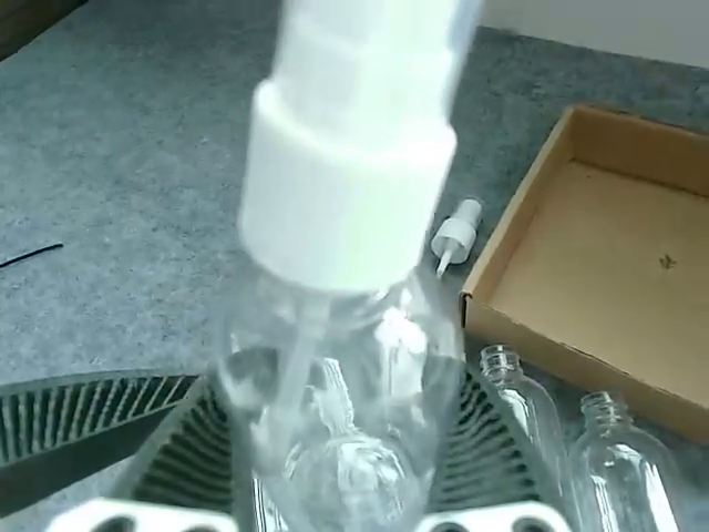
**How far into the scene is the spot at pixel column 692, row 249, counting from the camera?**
Approximately 11.1 inches.

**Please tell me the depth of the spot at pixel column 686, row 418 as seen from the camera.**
Approximately 8.4 inches.

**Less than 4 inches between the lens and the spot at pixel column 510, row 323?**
No.

